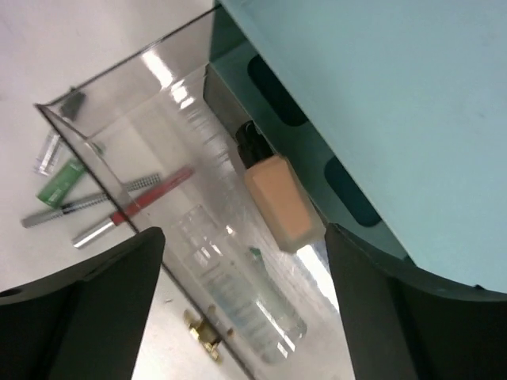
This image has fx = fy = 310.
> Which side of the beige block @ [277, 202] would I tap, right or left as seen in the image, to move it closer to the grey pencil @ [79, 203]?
right
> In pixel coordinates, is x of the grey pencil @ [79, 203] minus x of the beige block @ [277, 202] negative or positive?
negative
